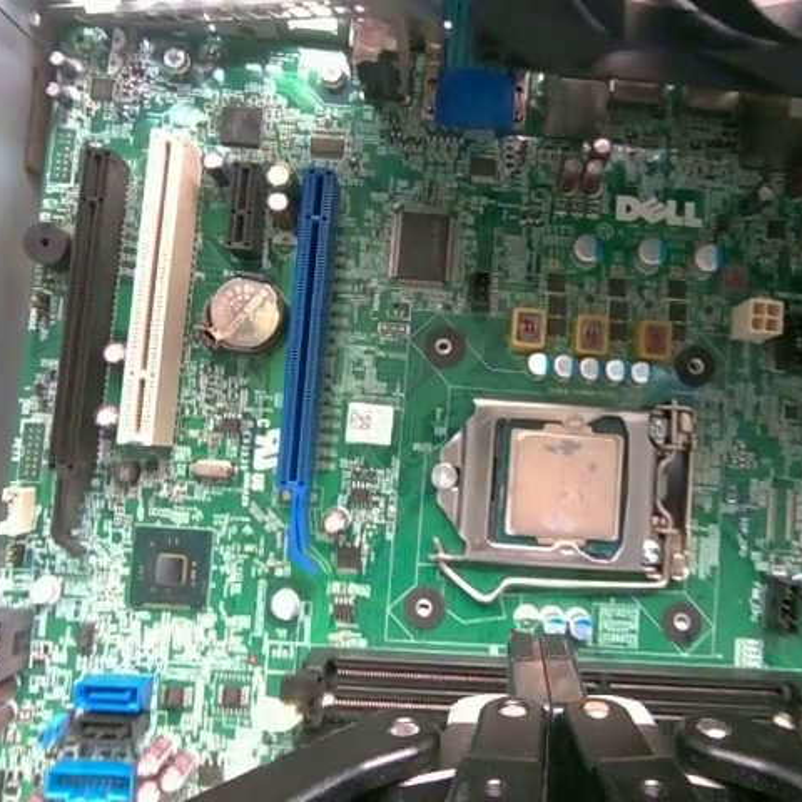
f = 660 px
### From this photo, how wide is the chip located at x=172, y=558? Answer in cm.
2.1 centimeters

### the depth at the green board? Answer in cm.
19.7 centimeters

